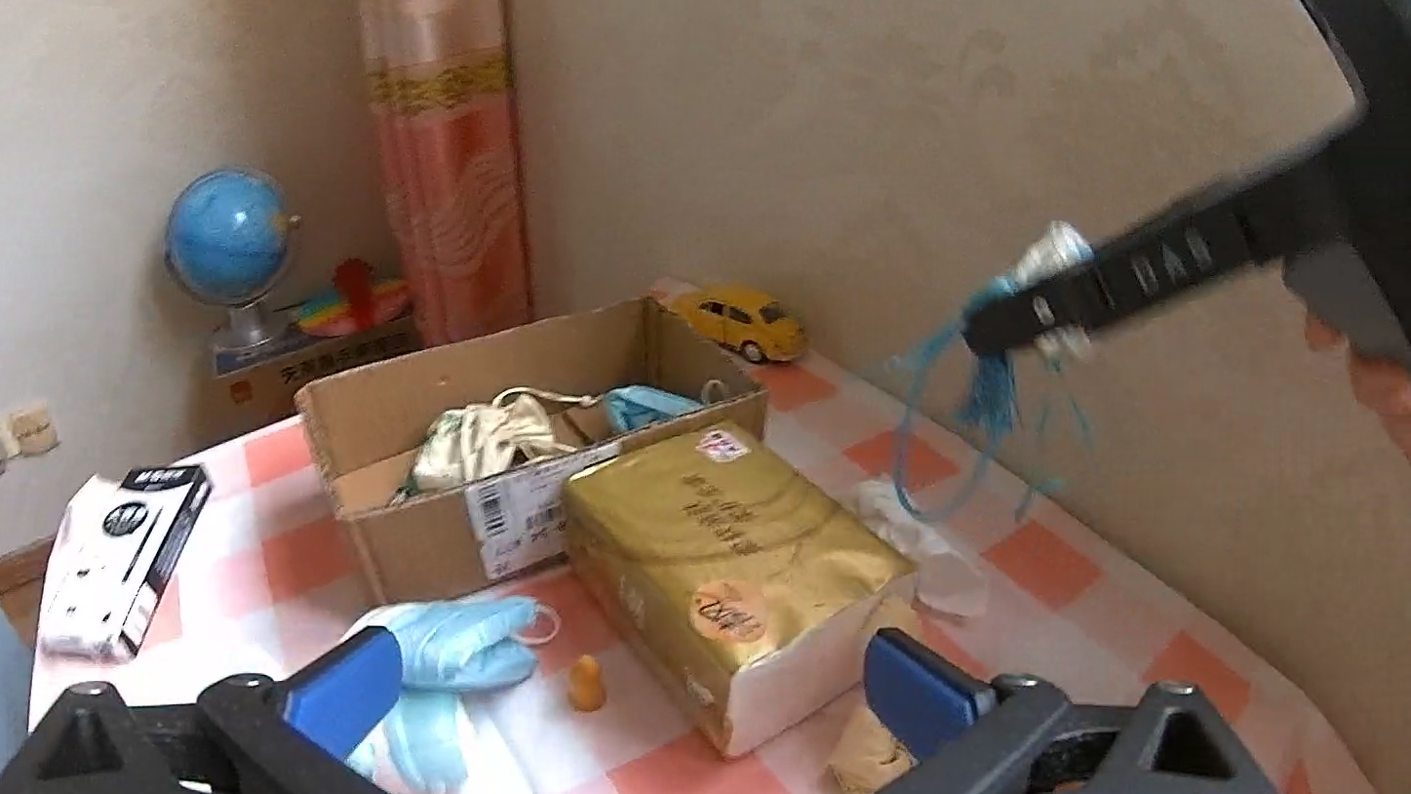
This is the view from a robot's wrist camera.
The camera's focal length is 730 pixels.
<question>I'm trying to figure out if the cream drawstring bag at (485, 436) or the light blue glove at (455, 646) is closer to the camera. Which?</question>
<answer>light blue glove</answer>
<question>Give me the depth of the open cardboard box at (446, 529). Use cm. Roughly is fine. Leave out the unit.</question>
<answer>32</answer>
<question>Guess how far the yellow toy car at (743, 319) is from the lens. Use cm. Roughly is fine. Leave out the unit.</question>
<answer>53</answer>
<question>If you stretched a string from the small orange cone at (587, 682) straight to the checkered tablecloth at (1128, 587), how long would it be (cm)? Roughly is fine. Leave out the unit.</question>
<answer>29</answer>
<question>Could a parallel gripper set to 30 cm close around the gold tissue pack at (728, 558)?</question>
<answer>Yes</answer>
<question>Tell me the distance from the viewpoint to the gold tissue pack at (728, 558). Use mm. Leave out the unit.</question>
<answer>279</answer>
